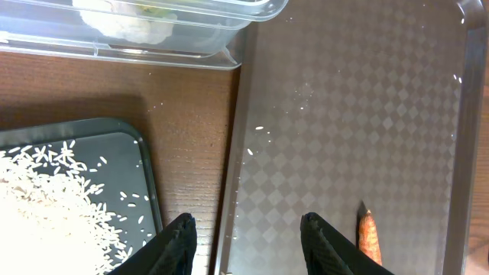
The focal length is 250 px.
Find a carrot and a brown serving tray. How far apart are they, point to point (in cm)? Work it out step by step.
Carrot: pixel (369, 247), depth ≈ 24.6 cm
Brown serving tray: pixel (355, 130), depth ≈ 26.2 cm
Offset in the image plane ≈ 11.7 cm
Depth offset = 26.2 - 24.6 = 1.6 cm
Straight-line distance = √(offset in the image plane² + depth offset²) = √(11.7² + 1.6²) = 11.8 cm
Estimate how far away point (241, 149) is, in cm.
22.5
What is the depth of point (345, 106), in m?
0.26
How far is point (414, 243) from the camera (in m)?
0.29
